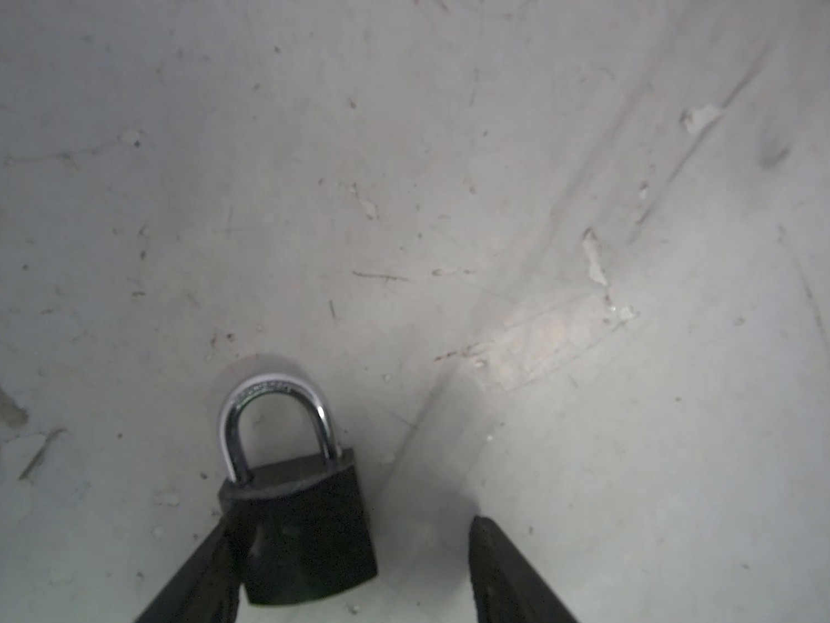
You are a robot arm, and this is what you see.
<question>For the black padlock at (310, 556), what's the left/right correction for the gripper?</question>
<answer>Approximately 0.011 m to the left.</answer>
